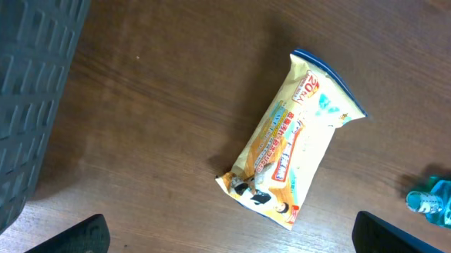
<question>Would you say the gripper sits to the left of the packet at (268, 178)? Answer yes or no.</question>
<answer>Yes.</answer>
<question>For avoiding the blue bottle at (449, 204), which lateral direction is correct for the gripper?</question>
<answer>left</answer>
